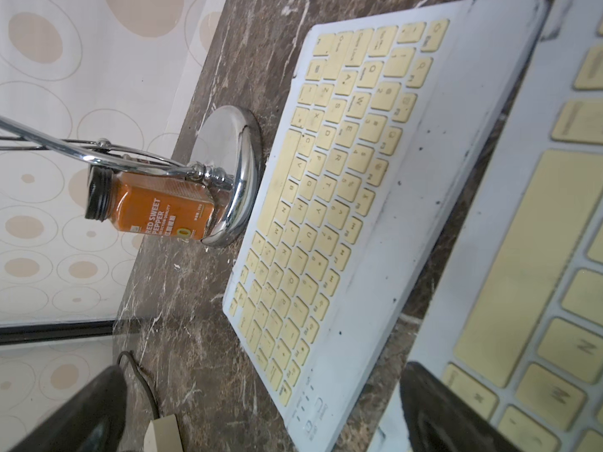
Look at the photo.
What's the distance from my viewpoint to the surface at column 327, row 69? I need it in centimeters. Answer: 20.1 cm.
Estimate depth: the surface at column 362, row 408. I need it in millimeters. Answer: 160 mm.
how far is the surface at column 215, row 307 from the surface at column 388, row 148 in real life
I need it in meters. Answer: 0.230 m.
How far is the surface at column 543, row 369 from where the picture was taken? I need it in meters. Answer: 0.109 m.
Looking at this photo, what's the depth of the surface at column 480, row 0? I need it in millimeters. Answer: 133 mm.
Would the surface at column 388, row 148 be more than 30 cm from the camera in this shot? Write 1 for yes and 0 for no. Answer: 0
